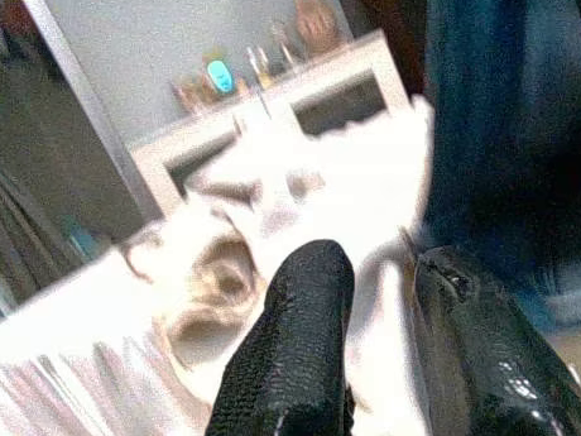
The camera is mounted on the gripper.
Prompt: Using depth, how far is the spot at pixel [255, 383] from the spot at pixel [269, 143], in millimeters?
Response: 370

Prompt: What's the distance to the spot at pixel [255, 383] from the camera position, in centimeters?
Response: 6.2

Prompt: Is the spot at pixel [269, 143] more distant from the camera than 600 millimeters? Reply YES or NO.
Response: NO

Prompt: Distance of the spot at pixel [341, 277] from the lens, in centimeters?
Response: 8.4

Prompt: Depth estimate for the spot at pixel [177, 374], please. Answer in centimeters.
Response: 34.6

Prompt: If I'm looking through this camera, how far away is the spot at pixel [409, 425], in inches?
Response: 10.7

